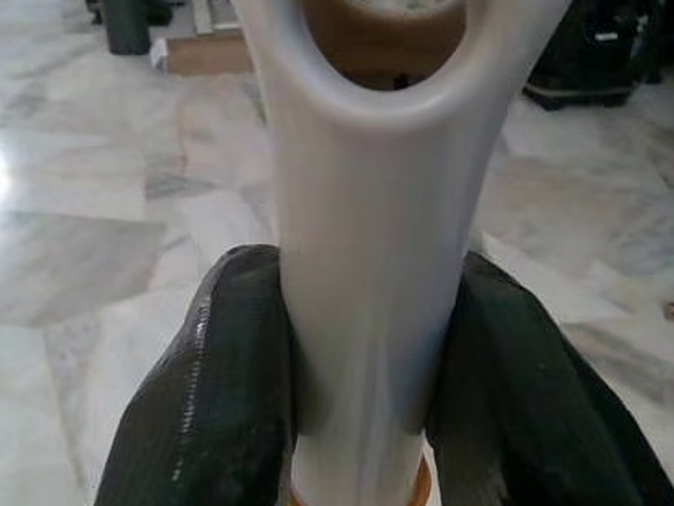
Operator: What's the camera depth reading for the spot at 474,168? In centimeters, please. Just the number.
Robot: 6.4
Operator: distance camera the spot at 454,401
In centimeters, please. Just the number.
Robot: 8.0
Operator: Find the distance between the spot at 15,487 and the camera. In centimeters, please. Just the number.
Robot: 82.5
Operator: How far is the spot at 241,290 from where the picture was taken? In centimeters, please. Just the number.
Robot: 7.6
Operator: Depth ordering question: the spot at 44,274 in front of the spot at 382,225 relative to the camera? Yes or no?
Robot: No.
